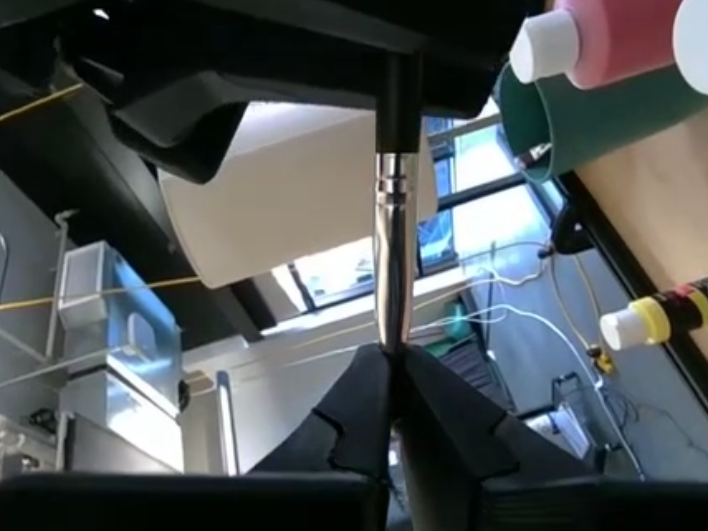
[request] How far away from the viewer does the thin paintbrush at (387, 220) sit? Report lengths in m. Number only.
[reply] 0.095
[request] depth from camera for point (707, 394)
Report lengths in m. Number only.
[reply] 0.452
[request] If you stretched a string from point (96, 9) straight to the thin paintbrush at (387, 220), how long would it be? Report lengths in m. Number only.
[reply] 0.082
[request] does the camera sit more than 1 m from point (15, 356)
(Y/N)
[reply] Y
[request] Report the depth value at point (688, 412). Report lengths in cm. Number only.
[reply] 216.9
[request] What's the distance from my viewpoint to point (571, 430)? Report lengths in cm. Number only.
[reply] 322.5
